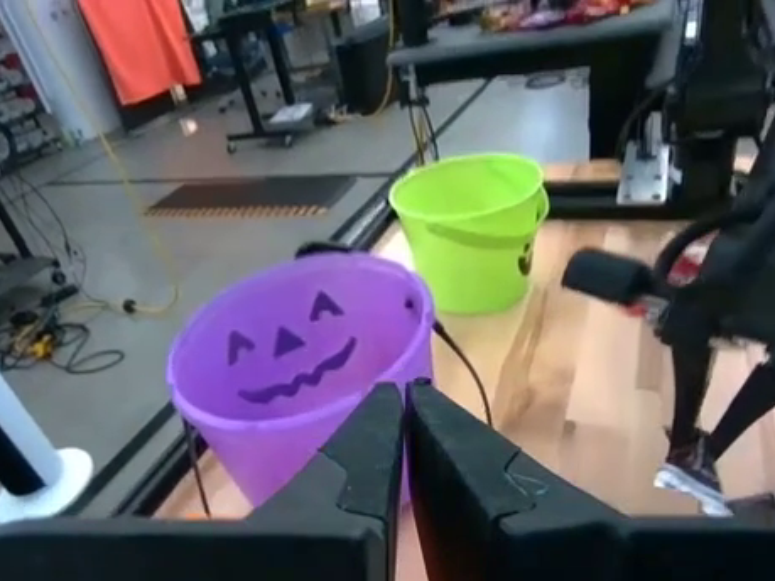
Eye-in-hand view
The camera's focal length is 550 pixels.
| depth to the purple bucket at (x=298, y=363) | 45.0 cm. |
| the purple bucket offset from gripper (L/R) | Left by 5.6 cm. |
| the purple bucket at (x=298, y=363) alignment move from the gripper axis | Left by 5.6 cm and down by 14.0 cm. |
